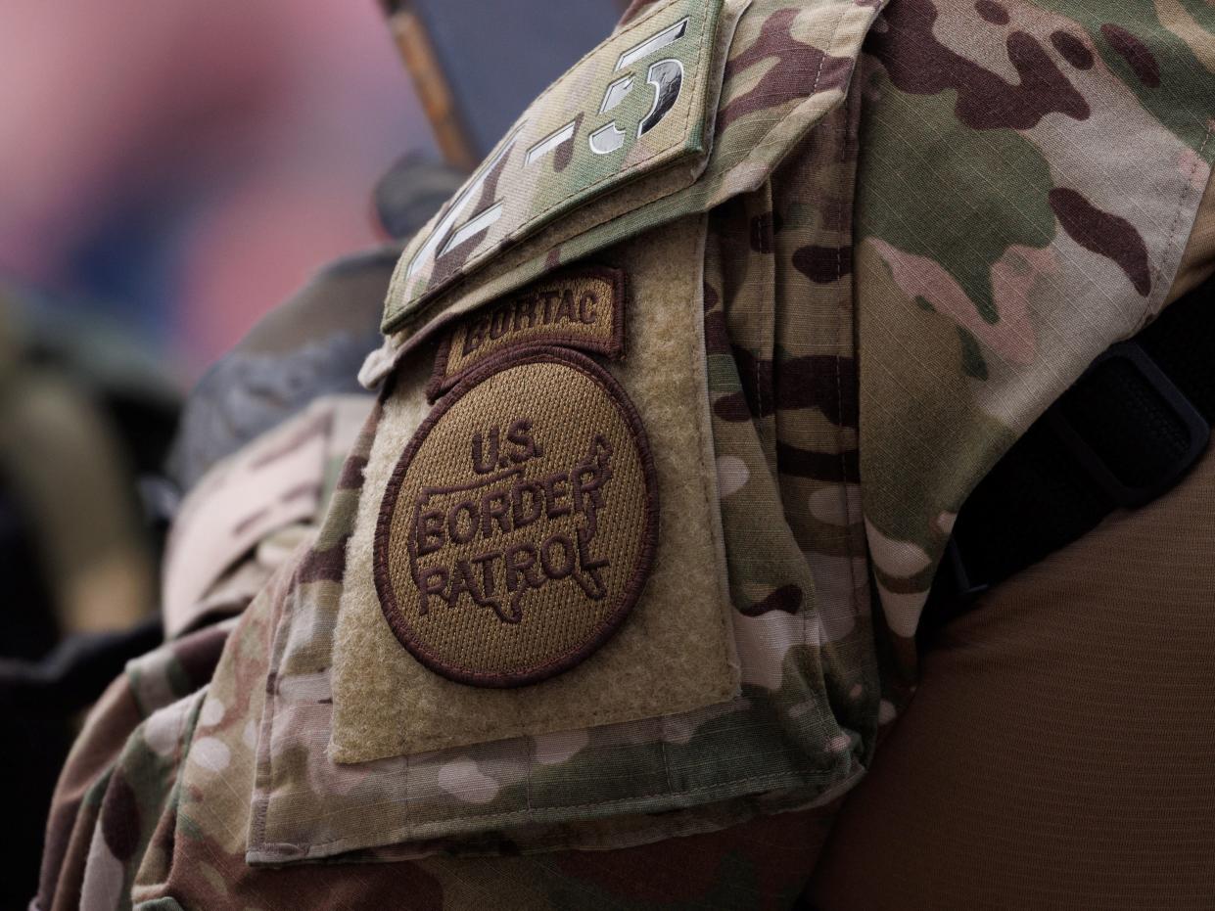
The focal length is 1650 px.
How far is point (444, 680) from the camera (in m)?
0.443
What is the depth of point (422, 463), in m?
0.457
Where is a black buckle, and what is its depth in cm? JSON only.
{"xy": [1169, 398], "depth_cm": 42.8}
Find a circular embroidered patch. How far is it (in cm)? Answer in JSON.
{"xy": [518, 520], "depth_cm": 43.3}
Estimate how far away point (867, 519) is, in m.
0.434
